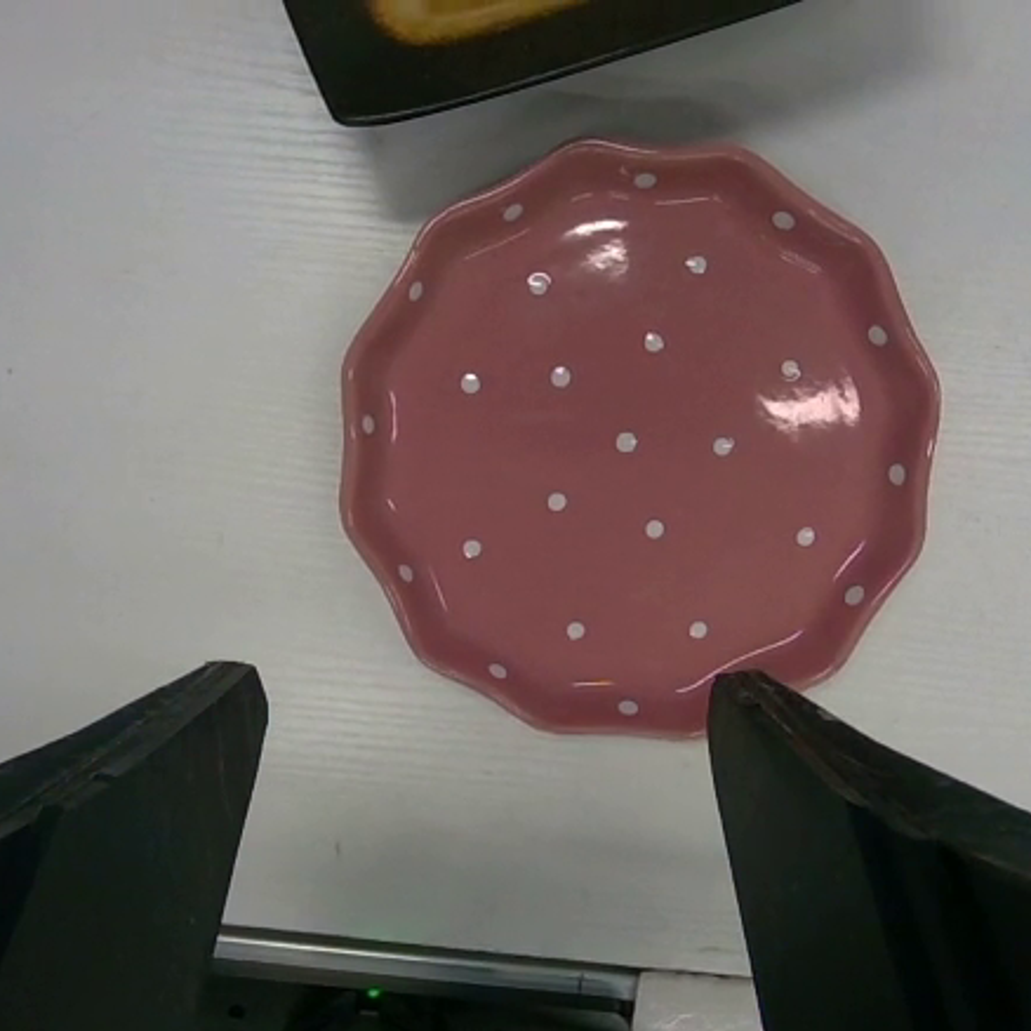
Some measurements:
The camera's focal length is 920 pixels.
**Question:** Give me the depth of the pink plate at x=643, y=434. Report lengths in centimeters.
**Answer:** 30.7 cm.

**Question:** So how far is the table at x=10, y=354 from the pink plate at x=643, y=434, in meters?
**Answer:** 0.221 m.

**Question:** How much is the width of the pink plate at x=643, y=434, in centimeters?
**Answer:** 19.4 cm.

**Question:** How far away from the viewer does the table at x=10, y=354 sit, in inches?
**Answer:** 12.5 in.

